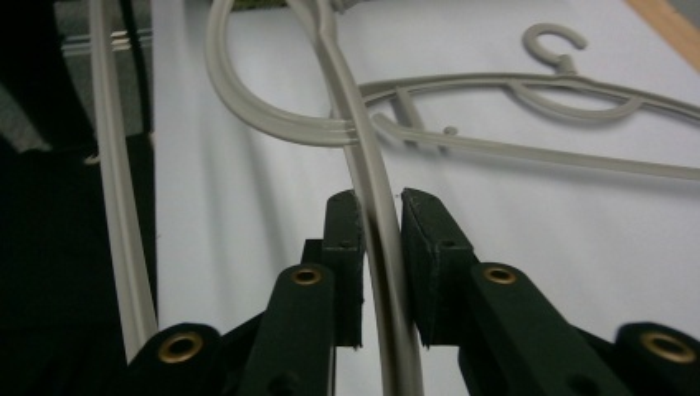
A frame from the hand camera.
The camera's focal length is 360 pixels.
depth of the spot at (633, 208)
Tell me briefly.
Roughly 27 cm from the viewpoint.
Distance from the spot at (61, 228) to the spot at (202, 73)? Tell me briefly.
I'd say 16 cm.
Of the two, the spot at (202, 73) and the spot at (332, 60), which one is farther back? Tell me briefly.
Farther: the spot at (202, 73)
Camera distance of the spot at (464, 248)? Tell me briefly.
It's about 7 cm away.
